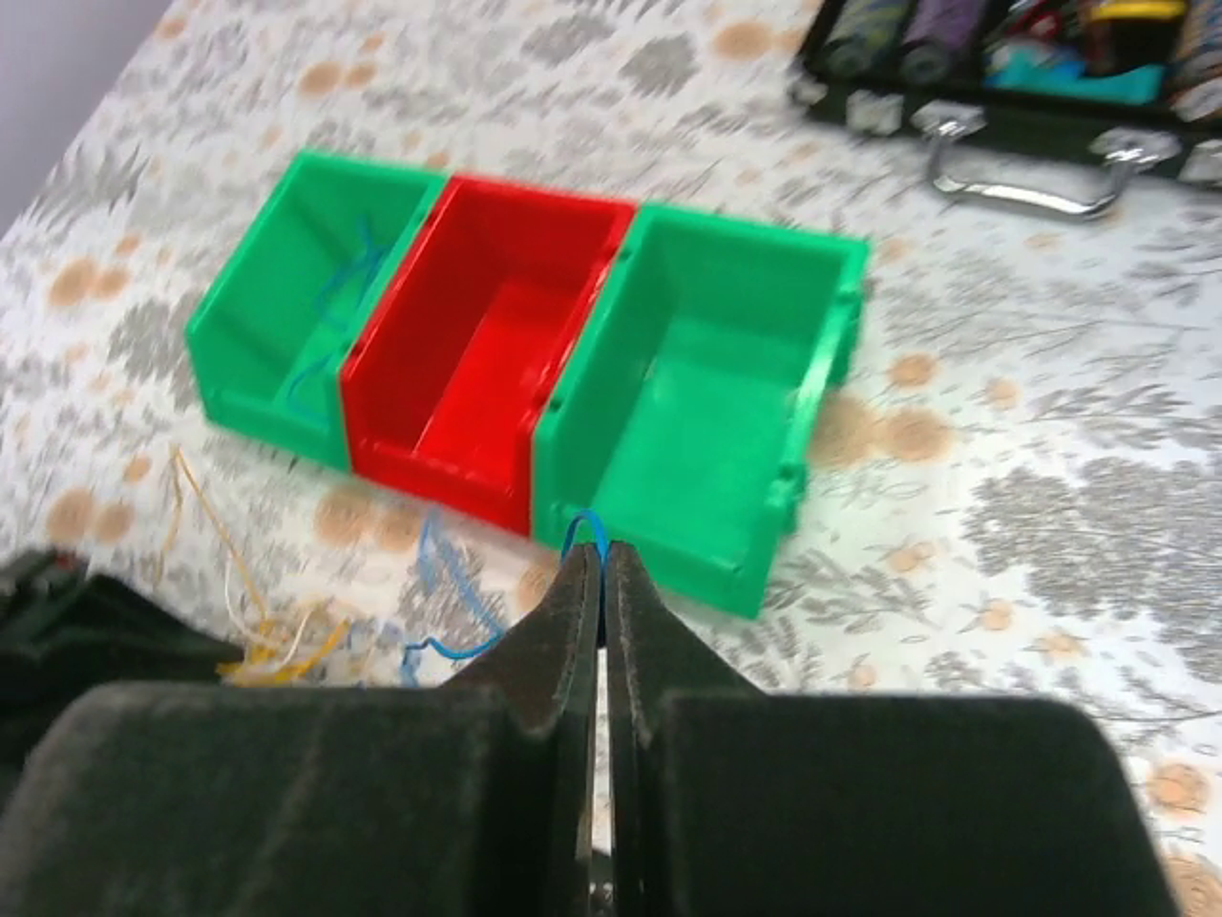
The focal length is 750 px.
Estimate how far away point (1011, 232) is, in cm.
42.2
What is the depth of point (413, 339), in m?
0.43
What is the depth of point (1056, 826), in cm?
3.0
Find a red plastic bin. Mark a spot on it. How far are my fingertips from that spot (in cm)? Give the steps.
Where the fingertips would meet: at (604, 563), depth ≈ 14.9 cm
Red plastic bin: at (451, 371), depth ≈ 47.0 cm
Forward = object depth - fingertip depth = 47.0 - 14.9 = 32.1 cm
Right of the fingertips ≈ -9.9 cm
Down from the fingertips ≈ -7.9 cm
Distance = √(forward² + right² + down²) = √(32.1² + (-9.9)² + (-7.9)²) = 34.5 cm
